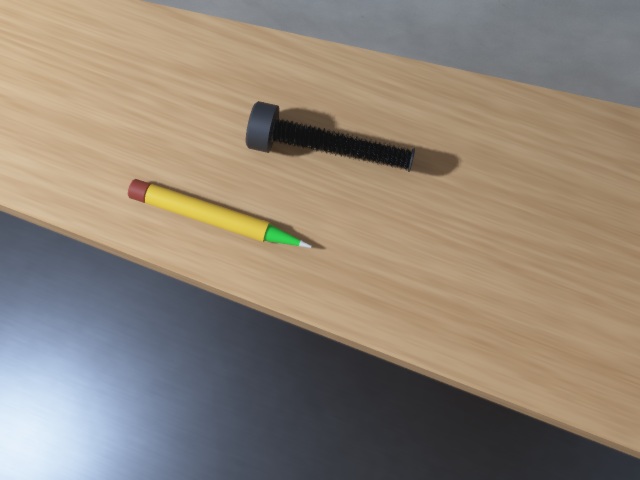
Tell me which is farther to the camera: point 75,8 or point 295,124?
point 75,8

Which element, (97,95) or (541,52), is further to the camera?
(97,95)

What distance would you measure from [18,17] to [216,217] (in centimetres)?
20.0

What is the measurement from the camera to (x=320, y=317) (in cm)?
52.5

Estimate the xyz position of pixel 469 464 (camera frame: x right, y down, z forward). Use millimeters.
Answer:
(227, 341, 1303)

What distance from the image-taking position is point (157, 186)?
536mm

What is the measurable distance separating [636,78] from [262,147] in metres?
0.233

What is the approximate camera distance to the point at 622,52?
500mm

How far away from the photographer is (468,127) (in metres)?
0.556

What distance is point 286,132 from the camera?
1.751 feet

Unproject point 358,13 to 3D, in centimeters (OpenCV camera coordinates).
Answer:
(2.4, -13.9, 52.9)

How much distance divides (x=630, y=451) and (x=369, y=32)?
0.304 m

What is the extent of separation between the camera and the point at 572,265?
0.533m

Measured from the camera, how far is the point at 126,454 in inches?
51.49

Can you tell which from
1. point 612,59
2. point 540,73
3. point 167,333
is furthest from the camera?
point 167,333

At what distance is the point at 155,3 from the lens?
0.579 m

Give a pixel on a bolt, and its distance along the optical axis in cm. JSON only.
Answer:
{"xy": [319, 139], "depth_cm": 53.4}

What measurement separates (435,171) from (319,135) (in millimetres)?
79
